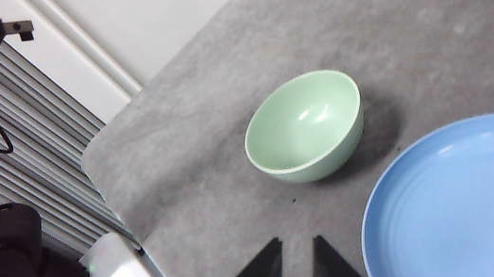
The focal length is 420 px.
Question: I'd like the distance from the camera to the bowl at (306, 125). (Unit: meters)
Answer: 0.508

Question: If you want to line up with the bowl at (306, 125), is it a left or a right move?
Answer: right

Question: How far are you from the plate at (486, 236)? Measure from the fingertips. (Unit: meters)
Answer: 0.254

